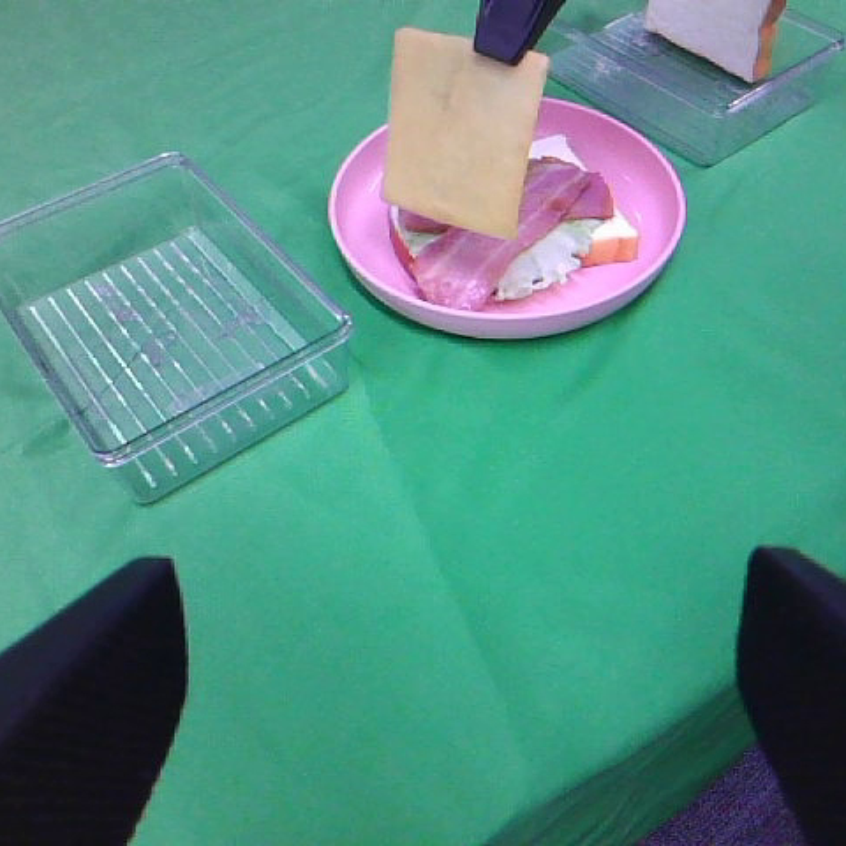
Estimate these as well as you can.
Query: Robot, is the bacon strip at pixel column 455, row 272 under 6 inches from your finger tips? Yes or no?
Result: No
